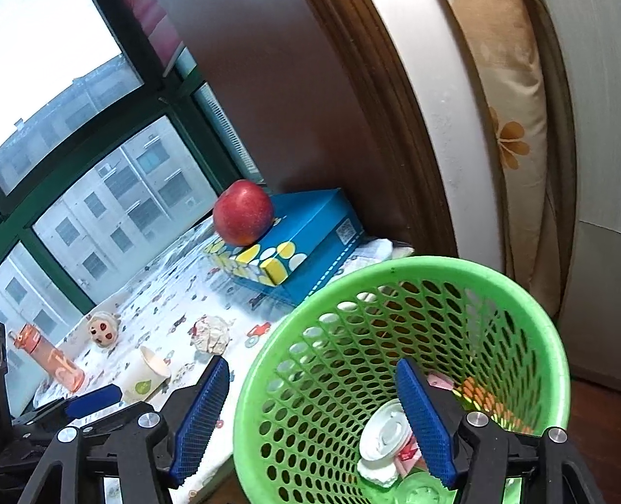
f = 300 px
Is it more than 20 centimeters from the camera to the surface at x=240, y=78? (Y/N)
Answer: Y
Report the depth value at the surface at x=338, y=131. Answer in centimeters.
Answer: Somewhere near 34.7 centimeters.
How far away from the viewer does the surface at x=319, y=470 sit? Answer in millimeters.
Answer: Roughly 270 millimeters.
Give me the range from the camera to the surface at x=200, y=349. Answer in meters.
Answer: Roughly 0.389 meters.
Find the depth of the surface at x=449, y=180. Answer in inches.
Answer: Close to 17.7 inches.
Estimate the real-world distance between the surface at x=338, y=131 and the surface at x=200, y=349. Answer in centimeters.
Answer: Looks like 34.3 centimeters.
